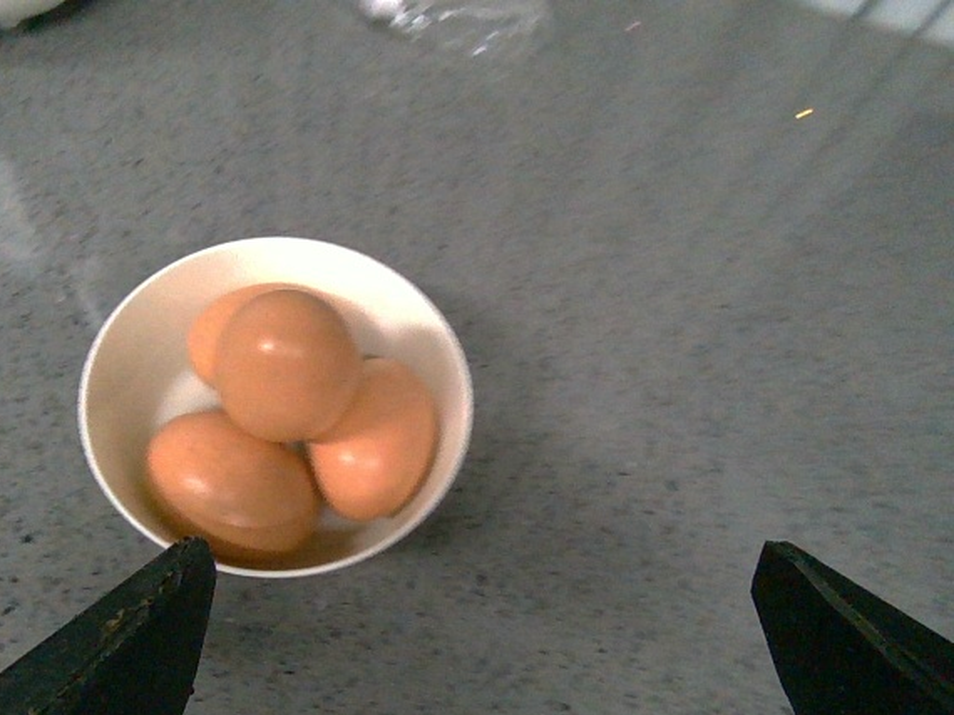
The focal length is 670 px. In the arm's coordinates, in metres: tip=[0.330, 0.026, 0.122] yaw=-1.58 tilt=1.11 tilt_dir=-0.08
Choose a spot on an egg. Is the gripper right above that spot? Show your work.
Egg: at (372, 461)
Going straight down, the gripper lands at: (381, 709)
Error right in the image ≈ -0.011 m
Error up in the image ≈ 0.065 m
Image right, in the arm's axes = (cos(yaw), sin(yaw)) = (cos(-1.58), sin(-1.58)) = (-0.009, -1.000)
Image up, in the arm's axes = (-sin(yaw), cos(yaw)) = (1.000, -0.009)
Move = error right · image right + error up · image up = -0.011 · (-0.009, -1.000) + 0.065 · (1.000, -0.009) = (0.065, 0.010) m
New position = tip + move = (0.330, 0.026) + (0.065, 0.010) = (0.395, 0.036) m
Length of the move = √(0.065² + 0.010²) = 0.066 m
Lined up (within 0.02 m)? 0.066 ≥ 0.02, so no
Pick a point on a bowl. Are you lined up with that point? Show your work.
Bowl: at (138, 380)
Going straight down, the gripper lands at: (381, 709)
Error right in the image ≈ -0.089 m
Error up in the image ≈ 0.091 m
Image right, in the arm's axes = (cos(yaw), sin(yaw)) = (cos(-1.58), sin(-1.58)) = (-0.009, -1.000)
Image up, in the arm's axes = (-sin(yaw), cos(yaw)) = (1.000, -0.009)
Move = error right · image right + error up · image up = -0.089 · (-0.009, -1.000) + 0.091 · (1.000, -0.009) = (0.092, 0.088) m
New position = tip + move = (0.330, 0.026) + (0.092, 0.088) = (0.422, 0.114) m
Length of the move = √(0.092² + 0.088²) = 0.127 m
Lined up (within 0.02 m)? 0.127 ≥ 0.02, so no
